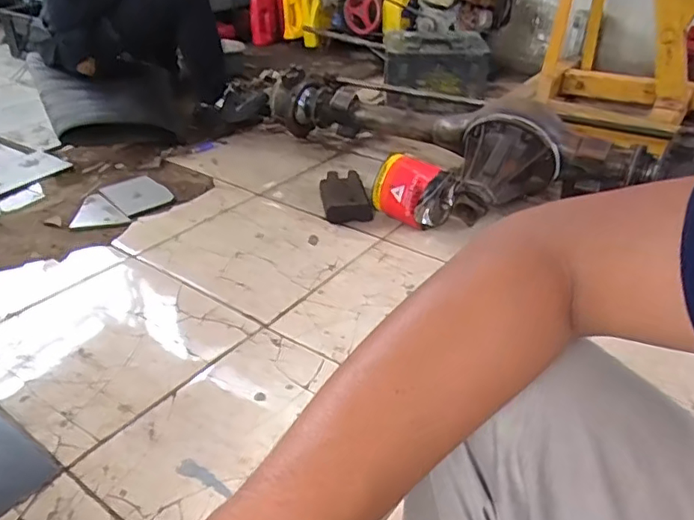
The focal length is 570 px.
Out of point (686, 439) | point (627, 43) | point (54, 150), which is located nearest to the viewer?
point (686, 439)

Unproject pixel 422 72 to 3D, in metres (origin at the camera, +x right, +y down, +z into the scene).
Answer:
(0.269, -0.666, 2.015)

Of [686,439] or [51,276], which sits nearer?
[686,439]

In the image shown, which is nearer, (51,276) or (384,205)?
(51,276)

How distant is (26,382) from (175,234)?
53.5cm

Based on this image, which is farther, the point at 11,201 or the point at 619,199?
the point at 11,201

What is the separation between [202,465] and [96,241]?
755mm

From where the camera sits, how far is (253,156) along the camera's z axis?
1808mm

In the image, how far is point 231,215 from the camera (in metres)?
1.432

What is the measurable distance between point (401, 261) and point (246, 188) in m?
0.548

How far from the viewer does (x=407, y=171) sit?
1365 mm

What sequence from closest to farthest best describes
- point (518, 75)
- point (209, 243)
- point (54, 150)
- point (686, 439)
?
point (686, 439), point (209, 243), point (54, 150), point (518, 75)

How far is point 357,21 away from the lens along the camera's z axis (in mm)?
2589

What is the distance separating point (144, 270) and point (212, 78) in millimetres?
1037

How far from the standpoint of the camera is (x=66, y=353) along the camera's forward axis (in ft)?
3.302

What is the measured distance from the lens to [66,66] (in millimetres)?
1730

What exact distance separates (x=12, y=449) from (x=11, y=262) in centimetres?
57.5

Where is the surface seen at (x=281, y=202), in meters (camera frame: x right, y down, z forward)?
(-0.179, -0.159, 1.558)

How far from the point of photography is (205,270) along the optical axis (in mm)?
1247

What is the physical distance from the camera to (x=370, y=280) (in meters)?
1.229

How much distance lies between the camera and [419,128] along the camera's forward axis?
1.595 metres

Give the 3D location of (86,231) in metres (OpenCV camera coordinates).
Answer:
(-0.626, -0.067, 1.367)

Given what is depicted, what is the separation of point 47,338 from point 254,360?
1.261 feet
